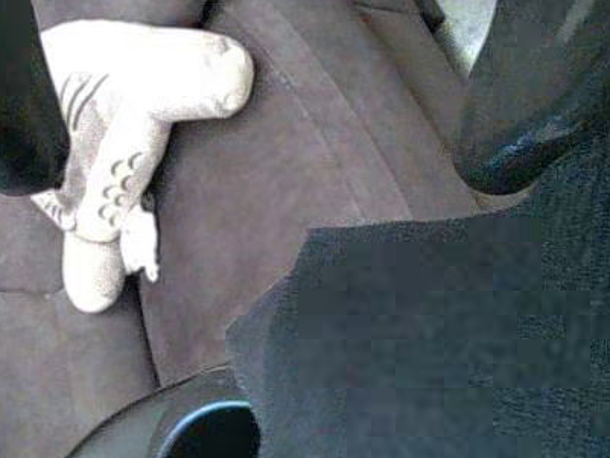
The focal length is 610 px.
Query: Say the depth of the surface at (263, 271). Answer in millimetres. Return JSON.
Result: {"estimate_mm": 601}
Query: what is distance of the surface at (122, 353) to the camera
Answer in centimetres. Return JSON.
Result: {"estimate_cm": 85.2}
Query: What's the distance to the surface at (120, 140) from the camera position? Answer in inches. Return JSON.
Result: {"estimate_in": 27.0}
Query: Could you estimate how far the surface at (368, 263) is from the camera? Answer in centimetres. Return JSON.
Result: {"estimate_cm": 10.2}
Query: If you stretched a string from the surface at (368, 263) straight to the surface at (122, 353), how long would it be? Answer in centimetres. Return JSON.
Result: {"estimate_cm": 81.7}
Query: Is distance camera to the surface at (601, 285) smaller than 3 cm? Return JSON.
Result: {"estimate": false}
